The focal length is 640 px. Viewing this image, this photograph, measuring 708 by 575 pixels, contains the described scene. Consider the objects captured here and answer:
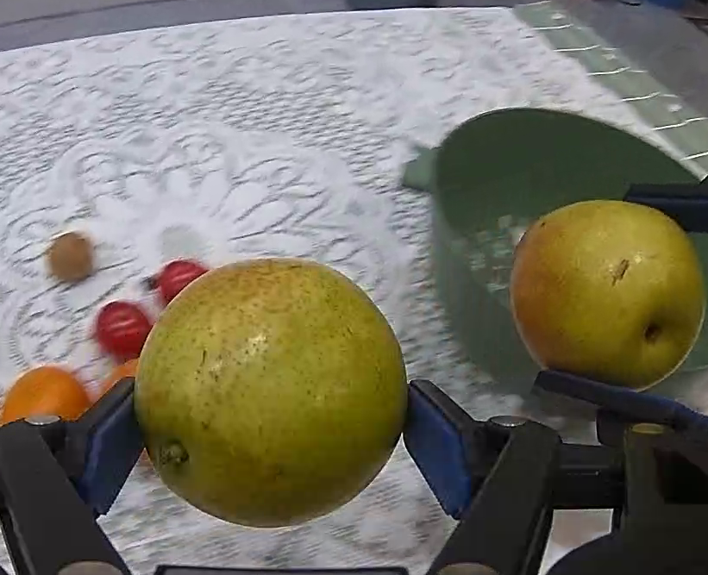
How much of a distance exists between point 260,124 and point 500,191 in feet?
0.612

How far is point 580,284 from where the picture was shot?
0.567ft

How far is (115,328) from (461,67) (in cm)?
41.4

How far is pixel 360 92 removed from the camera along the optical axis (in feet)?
1.676

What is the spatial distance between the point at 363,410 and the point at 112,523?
0.590 ft

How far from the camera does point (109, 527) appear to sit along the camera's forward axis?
249 mm

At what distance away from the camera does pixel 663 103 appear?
1.955 feet

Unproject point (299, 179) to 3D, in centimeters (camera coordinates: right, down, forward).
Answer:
(-3.6, -7.1, 42.3)

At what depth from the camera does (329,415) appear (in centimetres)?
12.2

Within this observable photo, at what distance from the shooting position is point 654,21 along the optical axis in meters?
1.960

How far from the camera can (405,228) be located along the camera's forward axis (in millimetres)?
405

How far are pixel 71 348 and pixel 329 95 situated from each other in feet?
0.980

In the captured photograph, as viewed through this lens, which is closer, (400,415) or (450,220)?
(400,415)

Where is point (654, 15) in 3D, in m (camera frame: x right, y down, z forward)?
(1.117, -0.949, 2.007)

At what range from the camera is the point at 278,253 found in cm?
37.3

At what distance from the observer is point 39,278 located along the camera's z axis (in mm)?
332

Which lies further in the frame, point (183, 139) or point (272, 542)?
point (183, 139)

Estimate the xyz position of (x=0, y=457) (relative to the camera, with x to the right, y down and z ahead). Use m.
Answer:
(-0.052, 0.026, 0.084)

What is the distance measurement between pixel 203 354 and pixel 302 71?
1.468 feet

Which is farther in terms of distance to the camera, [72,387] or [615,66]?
[615,66]

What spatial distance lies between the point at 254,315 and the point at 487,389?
0.230 meters

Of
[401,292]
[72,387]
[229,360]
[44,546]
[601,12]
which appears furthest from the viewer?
[601,12]

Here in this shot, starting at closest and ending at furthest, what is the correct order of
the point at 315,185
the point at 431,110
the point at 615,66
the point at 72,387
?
the point at 72,387 → the point at 315,185 → the point at 431,110 → the point at 615,66
